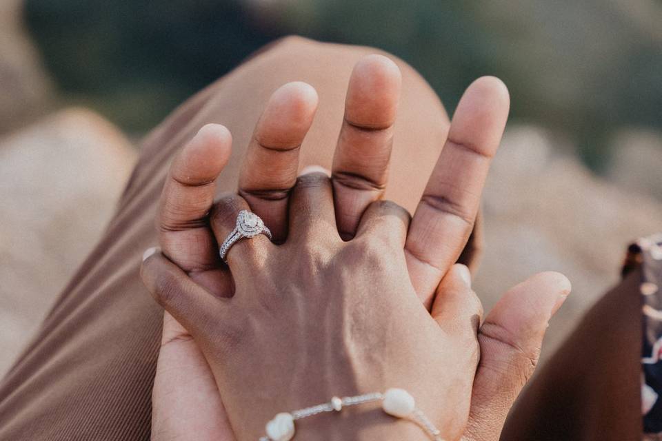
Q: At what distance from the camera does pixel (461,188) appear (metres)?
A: ~0.285 metres.
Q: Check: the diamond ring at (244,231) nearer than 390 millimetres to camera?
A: Yes.
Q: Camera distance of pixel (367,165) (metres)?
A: ~0.289 metres.
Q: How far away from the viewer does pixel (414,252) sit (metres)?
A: ~0.287 metres.
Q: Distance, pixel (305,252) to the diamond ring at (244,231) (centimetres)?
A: ~1.9 centimetres.
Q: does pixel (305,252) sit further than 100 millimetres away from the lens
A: Yes.
